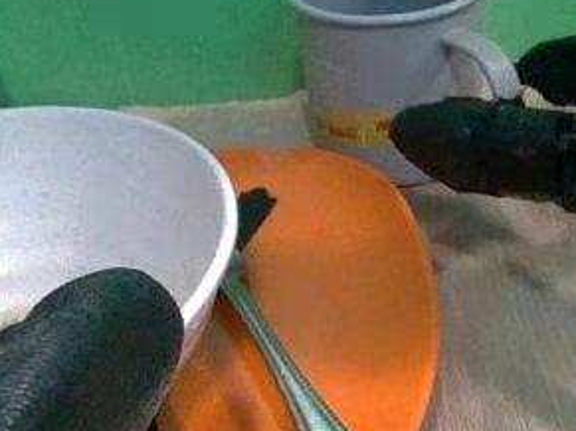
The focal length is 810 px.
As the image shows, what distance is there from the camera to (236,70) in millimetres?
429

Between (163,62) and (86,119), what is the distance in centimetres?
16.2

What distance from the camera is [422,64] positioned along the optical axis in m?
0.317

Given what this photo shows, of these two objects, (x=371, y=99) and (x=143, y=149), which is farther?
(x=371, y=99)

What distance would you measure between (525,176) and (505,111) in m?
0.024

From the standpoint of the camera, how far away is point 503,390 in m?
0.261

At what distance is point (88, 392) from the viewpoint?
7.6cm

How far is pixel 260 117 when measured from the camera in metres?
0.424

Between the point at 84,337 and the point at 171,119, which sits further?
the point at 171,119

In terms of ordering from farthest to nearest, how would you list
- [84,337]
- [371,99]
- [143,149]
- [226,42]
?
[226,42] > [371,99] > [143,149] > [84,337]

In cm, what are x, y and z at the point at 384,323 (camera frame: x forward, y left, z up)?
(27.1, -3.3, -3.7)

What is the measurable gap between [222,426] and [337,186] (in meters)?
0.123

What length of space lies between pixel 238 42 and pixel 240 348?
20.6cm

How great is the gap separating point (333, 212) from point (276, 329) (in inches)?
2.66

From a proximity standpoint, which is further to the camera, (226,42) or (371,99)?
(226,42)

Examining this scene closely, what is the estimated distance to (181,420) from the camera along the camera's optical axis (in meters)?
0.249

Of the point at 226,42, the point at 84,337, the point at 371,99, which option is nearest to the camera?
the point at 84,337

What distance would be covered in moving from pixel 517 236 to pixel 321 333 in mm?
102

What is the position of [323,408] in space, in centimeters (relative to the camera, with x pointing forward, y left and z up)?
(22.6, -1.0, -5.5)

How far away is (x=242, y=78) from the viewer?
432 mm

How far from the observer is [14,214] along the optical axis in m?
0.283

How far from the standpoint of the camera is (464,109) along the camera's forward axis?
25.9 centimetres

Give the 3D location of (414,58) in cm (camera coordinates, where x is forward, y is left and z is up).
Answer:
(31.5, -5.0, 6.1)
